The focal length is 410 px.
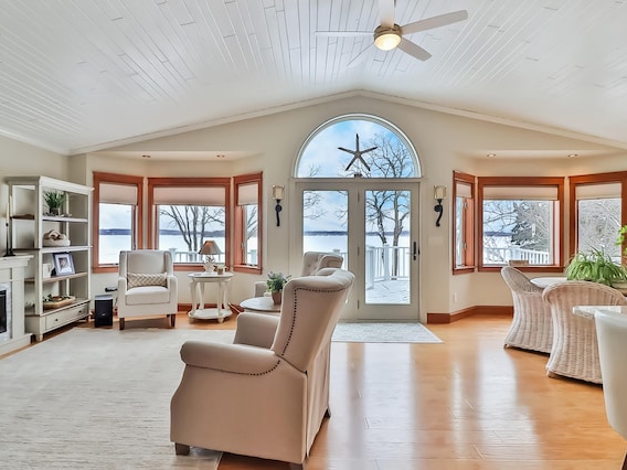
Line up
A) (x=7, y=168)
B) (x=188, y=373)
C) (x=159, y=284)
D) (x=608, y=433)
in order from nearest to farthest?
(x=188, y=373), (x=608, y=433), (x=7, y=168), (x=159, y=284)

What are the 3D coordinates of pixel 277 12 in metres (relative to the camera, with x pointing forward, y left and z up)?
(3.27, 0.29, 1.80)

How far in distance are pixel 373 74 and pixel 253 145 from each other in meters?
1.88

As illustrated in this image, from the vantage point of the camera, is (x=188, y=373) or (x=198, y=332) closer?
(x=188, y=373)

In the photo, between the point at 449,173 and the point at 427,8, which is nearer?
the point at 427,8

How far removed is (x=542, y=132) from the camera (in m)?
5.63

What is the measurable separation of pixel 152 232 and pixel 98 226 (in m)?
0.77

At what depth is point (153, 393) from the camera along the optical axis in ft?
10.1

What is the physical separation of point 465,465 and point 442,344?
2.50 meters

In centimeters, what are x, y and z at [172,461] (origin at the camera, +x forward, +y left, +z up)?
(216, 76, -122)

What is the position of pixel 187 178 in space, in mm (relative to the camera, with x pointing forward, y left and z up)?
(6305, 1990, 894)

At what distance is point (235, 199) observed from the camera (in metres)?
6.25

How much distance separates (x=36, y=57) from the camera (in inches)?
123

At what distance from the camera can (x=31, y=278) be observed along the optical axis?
459cm

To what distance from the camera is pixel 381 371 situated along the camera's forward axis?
3712 millimetres

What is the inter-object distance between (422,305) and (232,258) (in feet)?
9.42

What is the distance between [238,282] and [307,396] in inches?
163

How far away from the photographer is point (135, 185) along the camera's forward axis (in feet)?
20.4

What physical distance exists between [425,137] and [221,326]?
382 centimetres

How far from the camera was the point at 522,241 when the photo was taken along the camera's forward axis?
6.42 meters

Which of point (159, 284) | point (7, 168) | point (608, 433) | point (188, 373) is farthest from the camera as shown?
point (159, 284)

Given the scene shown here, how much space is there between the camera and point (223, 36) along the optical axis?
344 cm

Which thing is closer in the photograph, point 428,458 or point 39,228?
point 428,458
